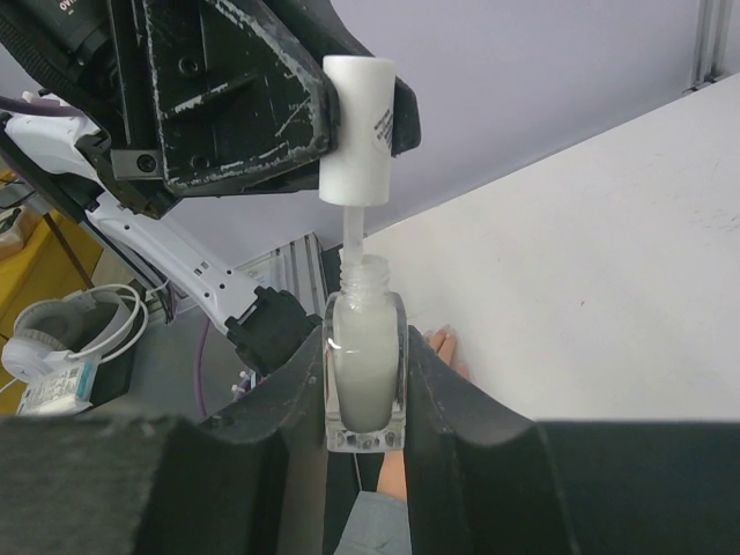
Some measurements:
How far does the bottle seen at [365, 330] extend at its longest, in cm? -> 5.1 centimetres.
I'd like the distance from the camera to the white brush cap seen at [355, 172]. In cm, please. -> 9.8 centimetres.
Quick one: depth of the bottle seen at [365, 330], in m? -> 0.110 metres.
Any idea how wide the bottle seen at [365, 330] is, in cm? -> 2.1 centimetres.
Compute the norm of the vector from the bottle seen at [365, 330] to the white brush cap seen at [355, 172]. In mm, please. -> 37 millimetres.
